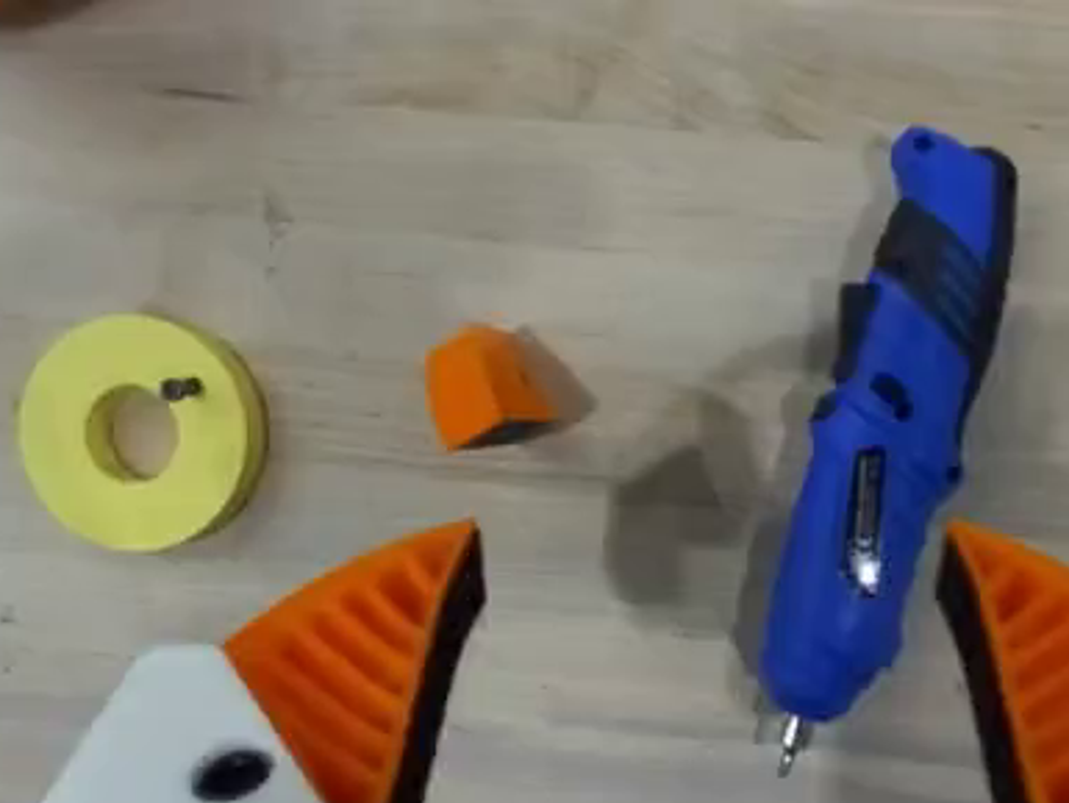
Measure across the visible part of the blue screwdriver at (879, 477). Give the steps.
Actual span ≈ 20.1 cm
Opposite edges: (820, 720), (960, 145)
Span in pixels = sqrt((960 - 820)^2 + (720 - 145)^2) = 592 px
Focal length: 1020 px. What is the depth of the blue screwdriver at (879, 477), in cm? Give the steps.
Distance = focal length * actual span / span in pixels = 1020 * 20.1 / 592 = 34.6 cm
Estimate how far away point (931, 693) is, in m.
0.389
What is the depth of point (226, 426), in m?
0.381
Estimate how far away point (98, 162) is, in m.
0.393
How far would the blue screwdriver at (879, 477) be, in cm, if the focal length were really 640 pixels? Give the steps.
Distance = focal length * actual span / span in pixels = 640 * 20.1 / 592 = 21.7 cm
